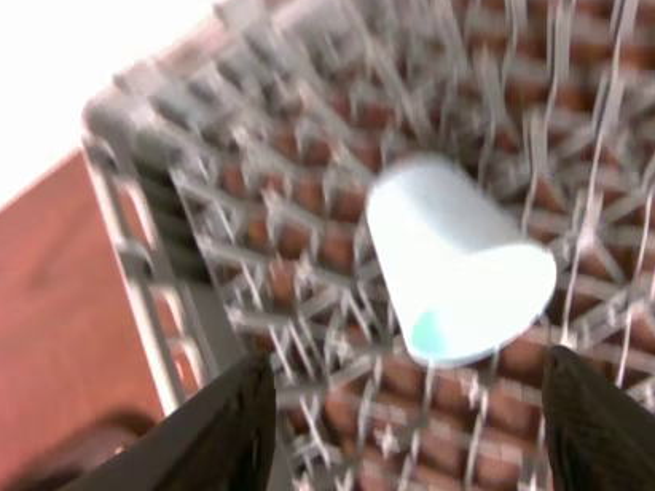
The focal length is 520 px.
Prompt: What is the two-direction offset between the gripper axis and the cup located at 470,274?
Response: It's 3.1 cm right and 5.1 cm down.

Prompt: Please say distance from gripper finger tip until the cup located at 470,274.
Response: 13.4 cm away.

